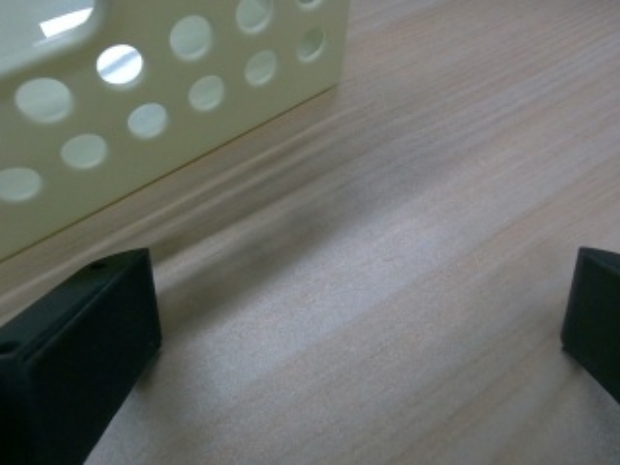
> What is the distance between the point at 200,198 and the point at 403,109, measured point to point in inches?
2.6
> Let me know the depth of the point at 200,198. (in inches)
4.5
> Estimate how far the point at 105,380 lies from the point at 508,206 in the physical scene. (in inches)
4.0
> Determine whether the point at 508,206 or the point at 74,49 is closer to the camera.
point at 74,49
> Let me know the depth of the point at 403,109. (in inches)
5.0
> how far is it the point at 603,101 to the point at 138,235
(in inches)
5.6
> how far away is the point at 105,380 from the camera in this shot
(in inches)
2.7
> camera to the point at 138,235 distance pls
(in inches)
4.3
